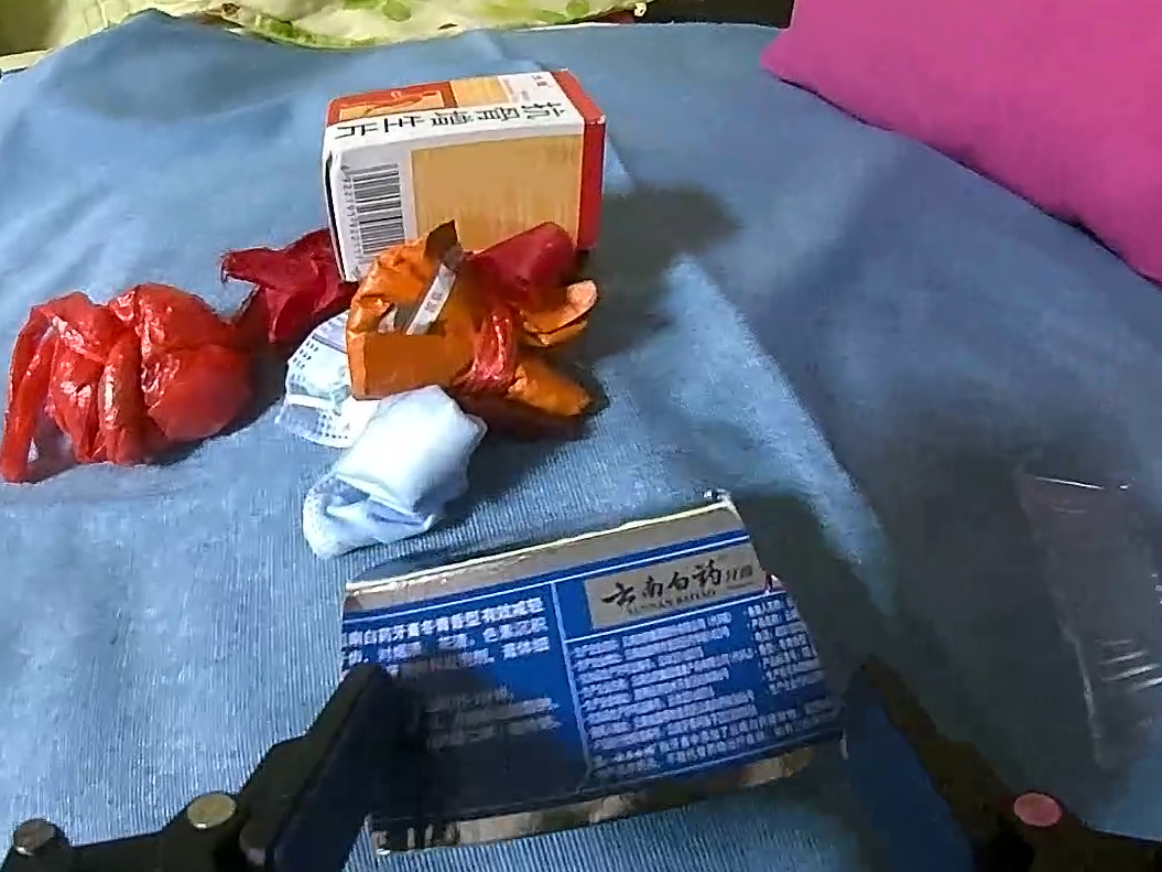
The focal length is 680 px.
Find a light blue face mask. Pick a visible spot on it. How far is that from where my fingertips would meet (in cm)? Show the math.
Where the fingertips would meet: at (616, 670), depth: about 13.1 cm
Light blue face mask: at (389, 476), depth: about 15.0 cm
Ahead = object depth - fingertip depth = 15.0 - 13.1 = 1.9 cm
Right of the fingertips: about -5.3 cm
Down from the fingertips: about -3.9 cm
Straight-line distance = sqrt(ahead^2 + right^2 + down^2) = sqrt(1.9^2 + (-5.3)^2 + (-3.9)^2) = 6.8 cm
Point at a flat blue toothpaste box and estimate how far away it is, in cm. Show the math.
Position in the image: (609, 675)
Edges: (413, 709), (802, 619)
Apparent span = sqrt((802 - 413)^2 + (709 - 619)^2) = 399 px
Physical span: about 7.5 cm
Distance = focal length * physical span / apparent span = 680 * 7.5 / 399 = 12.8 cm
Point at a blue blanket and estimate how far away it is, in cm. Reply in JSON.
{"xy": [69, 730], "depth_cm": 13.0}
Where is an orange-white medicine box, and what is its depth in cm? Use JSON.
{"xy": [466, 162], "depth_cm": 16.8}
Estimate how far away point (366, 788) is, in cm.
9.3
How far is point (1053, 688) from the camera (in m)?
0.156
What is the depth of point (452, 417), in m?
0.149
